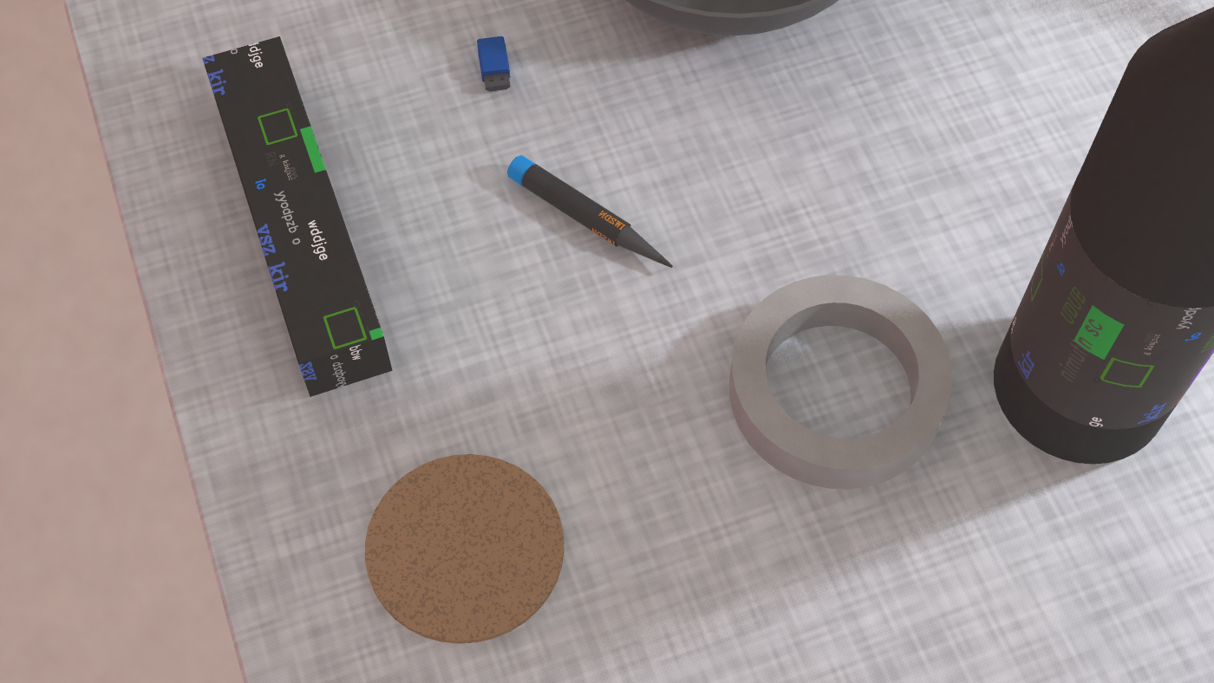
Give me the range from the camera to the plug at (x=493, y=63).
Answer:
The camera is 90.5 cm from the plug at (x=493, y=63).
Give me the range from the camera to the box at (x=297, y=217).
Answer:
The camera is 82.2 cm from the box at (x=297, y=217).
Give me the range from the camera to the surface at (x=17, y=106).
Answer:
The camera is 200.3 cm from the surface at (x=17, y=106).
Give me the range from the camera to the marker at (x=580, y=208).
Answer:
The camera is 85.5 cm from the marker at (x=580, y=208).
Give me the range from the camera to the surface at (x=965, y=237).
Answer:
The camera is 86.2 cm from the surface at (x=965, y=237).
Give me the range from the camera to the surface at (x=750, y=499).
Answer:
The camera is 78.8 cm from the surface at (x=750, y=499).
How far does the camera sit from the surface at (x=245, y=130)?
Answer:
84.9 cm from the camera.
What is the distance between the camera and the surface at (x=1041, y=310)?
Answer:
Roughly 73.3 cm from the viewpoint.
